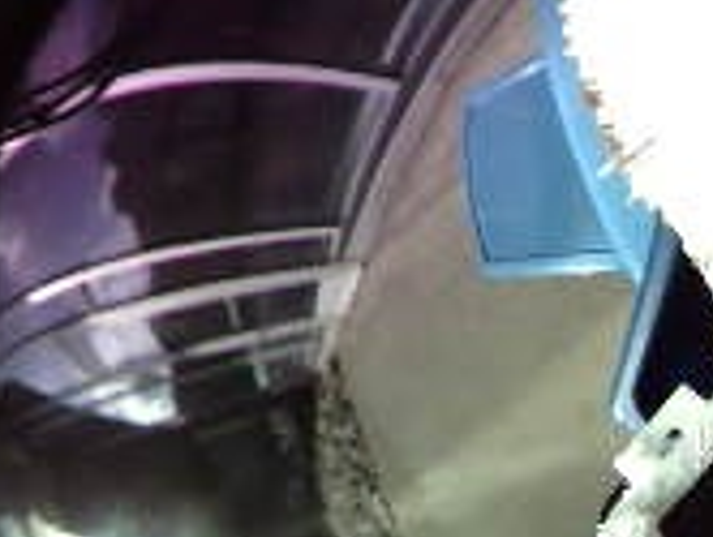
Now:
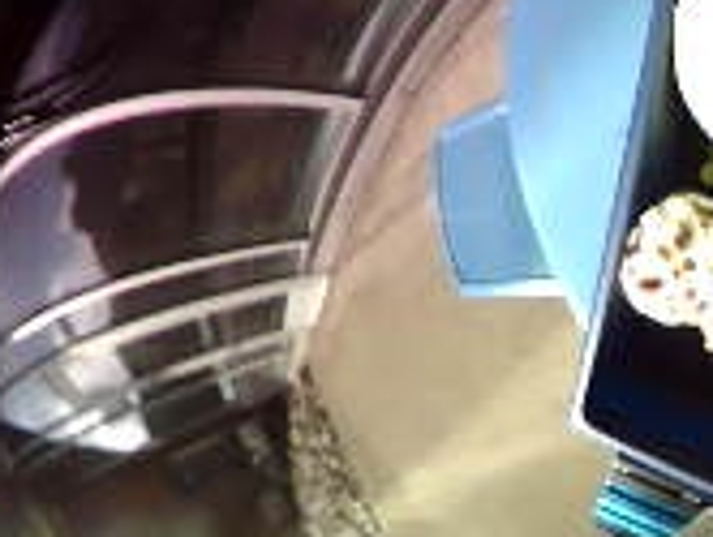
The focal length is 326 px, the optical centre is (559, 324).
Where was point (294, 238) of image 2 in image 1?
[326, 224]
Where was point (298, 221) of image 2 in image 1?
[331, 207]
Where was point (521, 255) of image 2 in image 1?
[561, 230]
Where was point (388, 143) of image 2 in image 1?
[423, 133]
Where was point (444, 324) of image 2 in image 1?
[473, 318]
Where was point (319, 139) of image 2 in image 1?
[356, 122]
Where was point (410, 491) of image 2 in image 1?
[428, 491]
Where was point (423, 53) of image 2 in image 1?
[460, 37]
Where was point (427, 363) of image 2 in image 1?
[454, 358]
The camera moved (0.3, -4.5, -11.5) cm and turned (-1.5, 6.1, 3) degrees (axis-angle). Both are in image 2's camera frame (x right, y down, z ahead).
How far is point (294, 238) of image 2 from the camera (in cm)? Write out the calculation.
In image 1: (326, 224)
Lens distortion: too large to triangulate
Depth by eye ≈ 176.5 cm
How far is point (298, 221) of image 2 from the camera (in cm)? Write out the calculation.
In image 1: (331, 207)
Lens distortion: too large to triangulate
Depth by eye ≈ 168.7 cm
